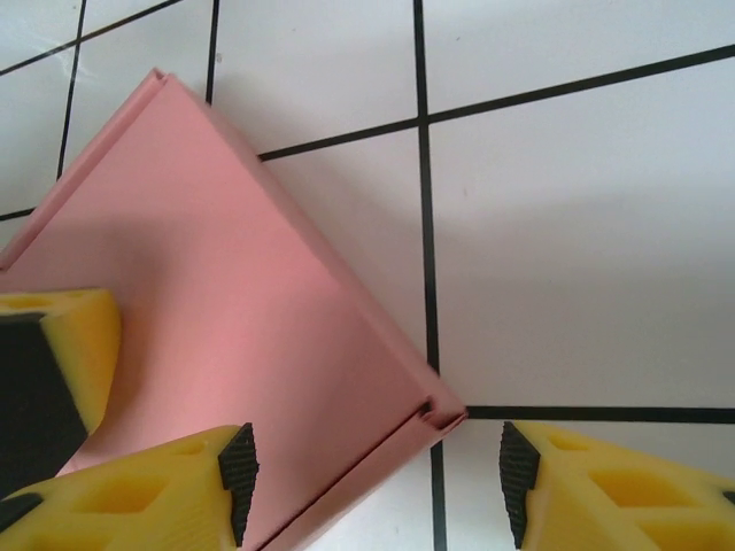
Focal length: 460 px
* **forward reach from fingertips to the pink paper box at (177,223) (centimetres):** 7.6
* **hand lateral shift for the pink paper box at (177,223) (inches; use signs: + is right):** -2.6
